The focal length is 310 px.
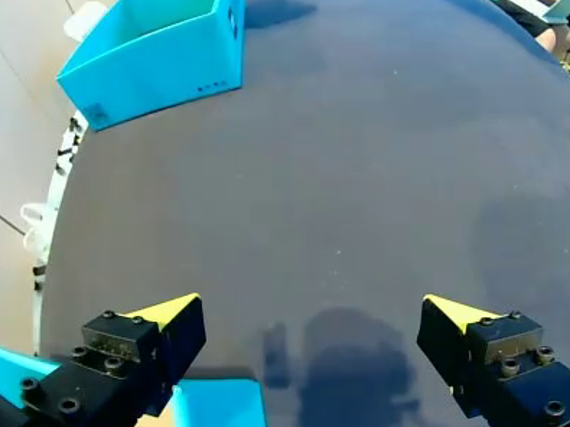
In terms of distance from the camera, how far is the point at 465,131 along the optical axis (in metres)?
0.341

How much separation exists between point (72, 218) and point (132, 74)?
0.242m

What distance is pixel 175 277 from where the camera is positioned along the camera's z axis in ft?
1.058

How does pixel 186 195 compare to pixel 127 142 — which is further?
pixel 127 142

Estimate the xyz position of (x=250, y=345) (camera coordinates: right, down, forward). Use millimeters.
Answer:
(-35, 128, 275)

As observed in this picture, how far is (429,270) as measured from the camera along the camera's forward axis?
27.5 cm

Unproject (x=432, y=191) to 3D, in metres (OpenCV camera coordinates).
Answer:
(0.164, -0.023, 0.313)

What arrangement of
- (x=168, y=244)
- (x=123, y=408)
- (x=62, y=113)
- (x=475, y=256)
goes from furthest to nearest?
(x=62, y=113)
(x=168, y=244)
(x=475, y=256)
(x=123, y=408)

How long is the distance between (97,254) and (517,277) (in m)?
0.507

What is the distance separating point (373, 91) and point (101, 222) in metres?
0.434

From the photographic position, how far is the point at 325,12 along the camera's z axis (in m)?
0.546

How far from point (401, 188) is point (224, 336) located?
24.6cm

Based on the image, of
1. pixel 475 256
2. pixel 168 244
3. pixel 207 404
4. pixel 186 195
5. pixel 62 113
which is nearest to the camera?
pixel 207 404

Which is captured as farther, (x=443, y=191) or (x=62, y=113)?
(x=62, y=113)

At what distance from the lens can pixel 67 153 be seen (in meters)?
1.642

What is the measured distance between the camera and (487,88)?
37.1cm

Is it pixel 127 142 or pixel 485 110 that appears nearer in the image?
pixel 485 110

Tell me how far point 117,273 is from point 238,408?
0.713 feet

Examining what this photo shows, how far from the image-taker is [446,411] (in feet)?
0.680

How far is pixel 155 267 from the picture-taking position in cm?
33.2

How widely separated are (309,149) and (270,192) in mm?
75

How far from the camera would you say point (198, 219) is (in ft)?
1.154

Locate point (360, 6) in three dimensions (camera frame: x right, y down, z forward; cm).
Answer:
(15.6, -45.0, 54.0)
